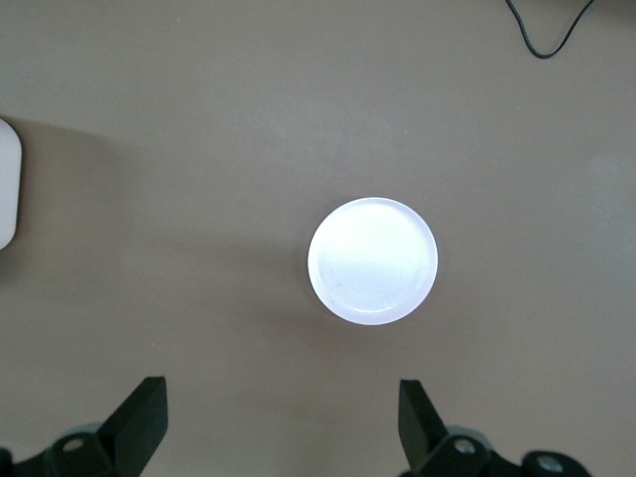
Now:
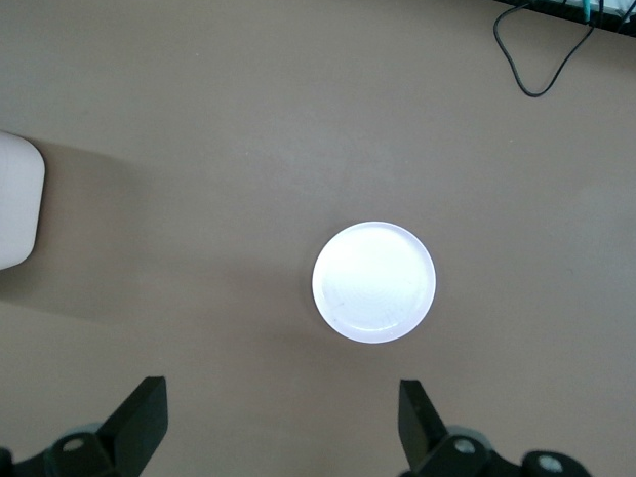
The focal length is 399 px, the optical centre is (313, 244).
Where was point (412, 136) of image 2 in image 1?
[412, 105]
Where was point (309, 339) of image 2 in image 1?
[306, 321]
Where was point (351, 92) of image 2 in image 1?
[345, 58]
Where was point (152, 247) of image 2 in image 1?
[139, 229]
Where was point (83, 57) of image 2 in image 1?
[55, 26]
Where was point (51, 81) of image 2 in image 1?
[23, 53]
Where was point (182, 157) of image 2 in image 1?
[166, 133]
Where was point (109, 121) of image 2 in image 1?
[87, 95]
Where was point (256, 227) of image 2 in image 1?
[248, 205]
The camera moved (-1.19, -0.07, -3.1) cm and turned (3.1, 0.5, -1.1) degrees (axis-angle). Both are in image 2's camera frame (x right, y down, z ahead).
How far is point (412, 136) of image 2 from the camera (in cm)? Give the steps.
Match in image 1: (412, 105)
Lens distortion: small
With the camera's turn undone = (412, 105) rotated by (-3.1, -0.5, 1.1) degrees = (409, 131)
Disparity in y = 131 - 136 = -5 px, too small to triangulate
Depth by eye ~ 59.2 cm
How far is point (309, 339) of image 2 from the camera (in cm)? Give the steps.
Match in image 1: (306, 321)
Lens distortion: small
With the camera's turn undone = (306, 321) rotated by (-3.1, -0.5, 1.1) degrees = (301, 343)
Disparity in x = 301 - 309 = -8 px, too small to triangulate
Depth by eye ~ 62.1 cm
